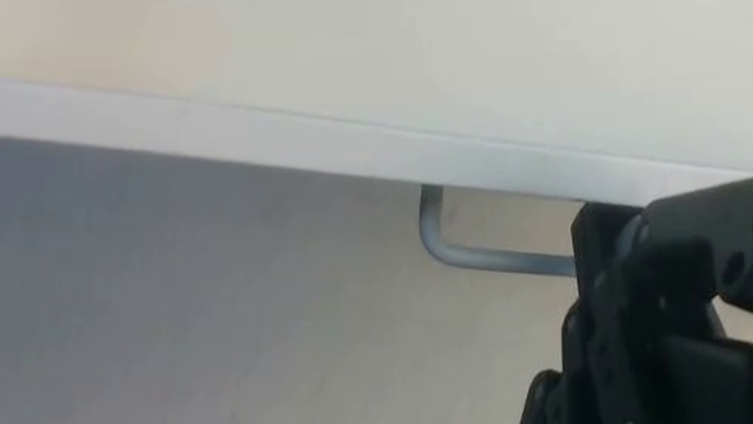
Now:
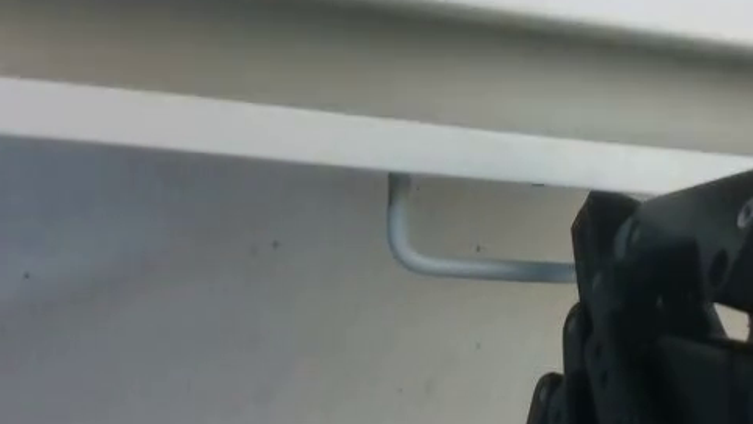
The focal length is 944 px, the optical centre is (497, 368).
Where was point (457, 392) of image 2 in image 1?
[480, 226]
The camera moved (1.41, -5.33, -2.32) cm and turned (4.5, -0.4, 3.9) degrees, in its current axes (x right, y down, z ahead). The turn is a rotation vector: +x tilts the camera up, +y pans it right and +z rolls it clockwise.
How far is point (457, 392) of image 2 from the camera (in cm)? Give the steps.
Same point in image 1: (480, 226)
Lens distortion: small
With the camera's turn undone = (480, 226) rotated by (-4.5, 0.4, -3.9) degrees = (480, 302)
Parallax in y = 302 − 392 = -90 px
Pixels from centre = 302 − 368 = -66 px
Depth = (focal length × move down − pixels from centre × move ahead) / parallax = (944 × (-5.33) − (-66) × (-2.32)) / (-90) = (-5031.52 − 153.12) / (-90) = -5184.64 / (-90) = 57.6 cm
